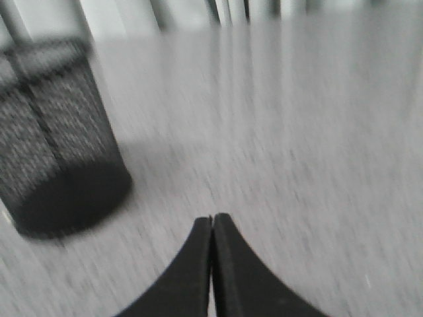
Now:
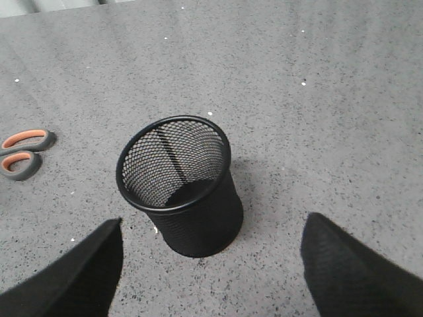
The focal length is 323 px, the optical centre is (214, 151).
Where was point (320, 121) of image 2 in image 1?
[231, 106]
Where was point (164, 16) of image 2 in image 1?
hidden
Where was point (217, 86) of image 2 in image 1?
[128, 92]
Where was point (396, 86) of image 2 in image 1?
[306, 78]
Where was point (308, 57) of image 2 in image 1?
[223, 68]
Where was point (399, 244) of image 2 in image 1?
[318, 190]
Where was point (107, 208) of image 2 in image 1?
out of view
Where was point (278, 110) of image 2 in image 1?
[189, 103]
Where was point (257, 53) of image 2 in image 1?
[174, 69]
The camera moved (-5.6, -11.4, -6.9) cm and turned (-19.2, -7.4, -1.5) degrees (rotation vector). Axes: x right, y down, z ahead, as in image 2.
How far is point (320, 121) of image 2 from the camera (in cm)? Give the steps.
In image 1: (231, 106)
Lens distortion: small
With the camera's turn undone = (231, 106) rotated by (19.2, 7.4, 1.5) degrees = (281, -15)
Shift in y = -15 - 121 = -136 px
Pixels from centre = -15 - 151 = -166 px
Depth = (focal length * move down - pixels from centre * move ahead) / shift = (323 * (-11.4) - (-166) * (-6.9)) / (-136) = (-3682.2 - 1145.4) / (-136) = -4827.6 / (-136) = 35.5 cm
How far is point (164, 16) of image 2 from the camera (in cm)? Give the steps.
In image 1: hidden, so can't triangulate
Depth by eye ~ 57.2 cm
